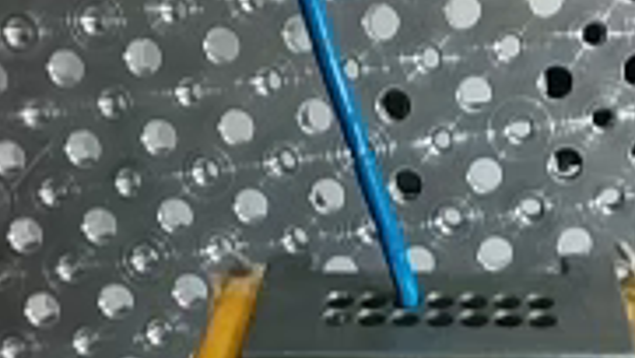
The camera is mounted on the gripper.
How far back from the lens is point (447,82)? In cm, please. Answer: 26.2 cm
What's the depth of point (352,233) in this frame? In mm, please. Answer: 273 mm
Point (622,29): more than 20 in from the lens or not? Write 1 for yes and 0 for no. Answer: 0
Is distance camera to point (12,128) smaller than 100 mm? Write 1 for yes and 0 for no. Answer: 0
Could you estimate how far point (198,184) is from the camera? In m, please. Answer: 0.278 m
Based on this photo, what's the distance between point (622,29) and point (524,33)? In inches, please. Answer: 1.0 in
